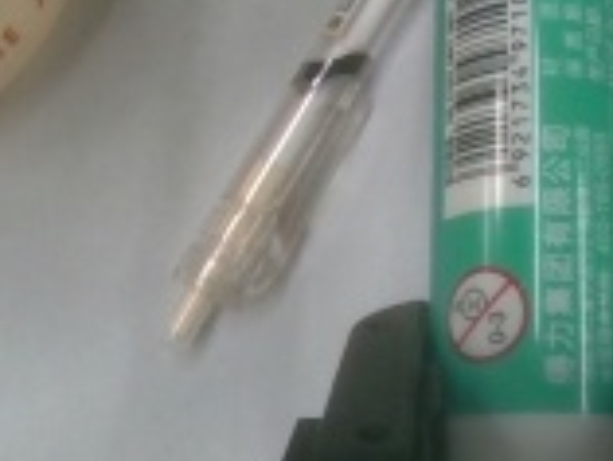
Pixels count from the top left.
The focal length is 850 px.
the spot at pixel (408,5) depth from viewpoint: 0.179 m
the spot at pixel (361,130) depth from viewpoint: 0.174 m
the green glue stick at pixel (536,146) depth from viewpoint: 0.075 m
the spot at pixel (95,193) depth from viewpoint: 0.171 m
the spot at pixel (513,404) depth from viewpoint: 0.071 m
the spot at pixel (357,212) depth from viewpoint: 0.170 m
